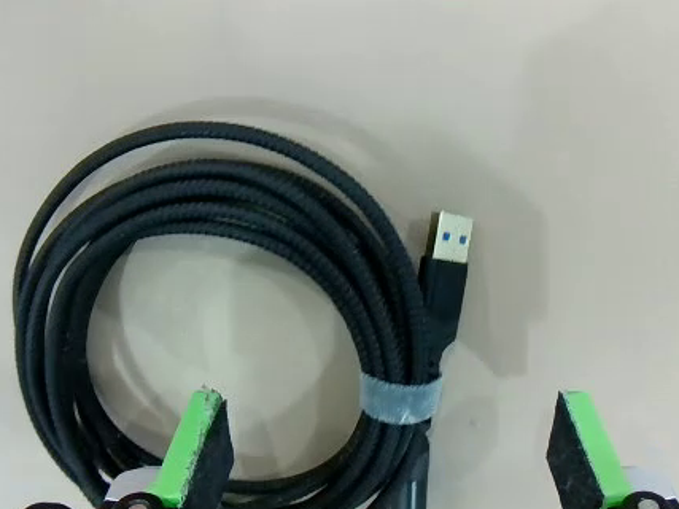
Q: The spot at pixel (517, 328) and the spot at pixel (226, 11): distance? Report lengths in mm.
A: approx. 121 millimetres
Q: Let me know the depth of the spot at pixel (555, 0). Report lengths in mm.
A: approx. 139 millimetres
Q: what is distance of the spot at pixel (391, 31) to the camera
Report lengths in mm.
A: approx. 145 millimetres
Q: The spot at pixel (517, 328) — depth? Report lengths in mm.
A: approx. 160 millimetres
Q: What is the distance between the camera and the spot at pixel (226, 11)? Report lengths in mm.
A: approx. 147 millimetres
Q: What distance separates the spot at pixel (670, 458) from the camera? Report lengths in mm.
A: approx. 166 millimetres
Q: What's the spatial distance between the spot at pixel (256, 508) and the spot at pixel (391, 31)? Report lengths in mm.
A: approx. 147 millimetres
